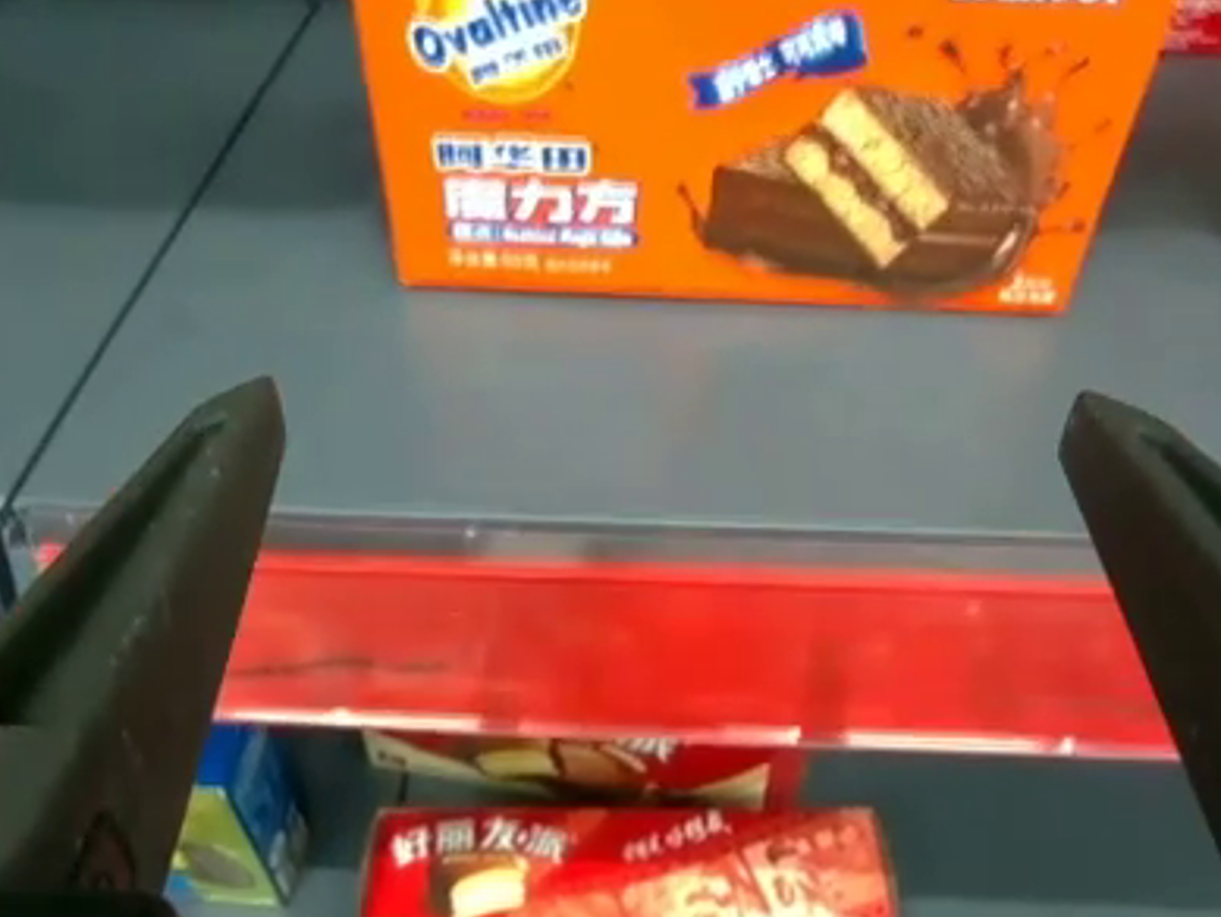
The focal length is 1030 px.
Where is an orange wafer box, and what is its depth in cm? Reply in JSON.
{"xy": [742, 89], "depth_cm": 24.5}
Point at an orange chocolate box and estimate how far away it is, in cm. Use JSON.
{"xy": [525, 899], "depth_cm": 50.2}
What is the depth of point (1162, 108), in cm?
37.3
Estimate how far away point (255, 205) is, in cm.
32.4
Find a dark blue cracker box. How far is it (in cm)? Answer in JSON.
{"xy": [240, 852], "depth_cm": 57.9}
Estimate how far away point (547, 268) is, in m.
0.285
